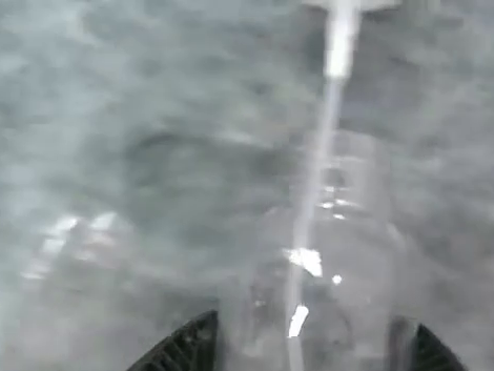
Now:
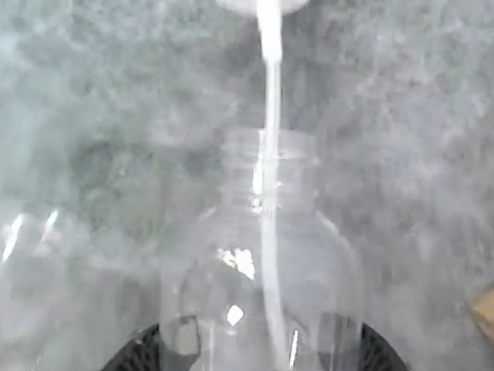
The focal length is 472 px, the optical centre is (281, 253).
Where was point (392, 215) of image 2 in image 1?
[474, 240]
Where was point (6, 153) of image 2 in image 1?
[54, 137]
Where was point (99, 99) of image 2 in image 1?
[165, 84]
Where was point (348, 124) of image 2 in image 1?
[437, 136]
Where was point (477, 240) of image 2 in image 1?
out of view
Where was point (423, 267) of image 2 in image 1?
out of view
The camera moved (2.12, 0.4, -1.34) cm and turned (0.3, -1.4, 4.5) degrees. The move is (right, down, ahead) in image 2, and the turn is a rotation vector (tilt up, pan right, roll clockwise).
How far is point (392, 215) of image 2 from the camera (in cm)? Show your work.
Same point in image 1: (474, 240)
Lens distortion: small
Corrected for the turn = (474, 240) rotated by (-0.3, 1.4, -4.5) degrees = (486, 227)
Disparity in x = 486 - 392 = 94 px
Pixels from centre = 486 - 281 = 205 px
Depth = (focal length * move right - pixels from centre * move ahead) / disparity = (472 * 2.12 - 205 * (-1.34)) / 94 = (1000.64 - (-274.7)) / 94 = 1275.34 / 94 = 13.6 cm
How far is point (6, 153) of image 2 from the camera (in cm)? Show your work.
Same point in image 1: (54, 137)
Lens distortion: small
Corrected for the turn = (54, 137) rotated by (-0.3, 1.4, -4.5) degrees = (60, 158)
Disparity in x = 60 - 6 = 54 px
Pixels from centre = 60 - 281 = -221 px
Depth = (focal length * move right - pixels from centre * move ahead) / disparity = (472 * 2.12 - (-221) * (-1.34)) / 54 = (1000.64 - 296.14) / 54 = 704.5 / 54 = 13.0 cm
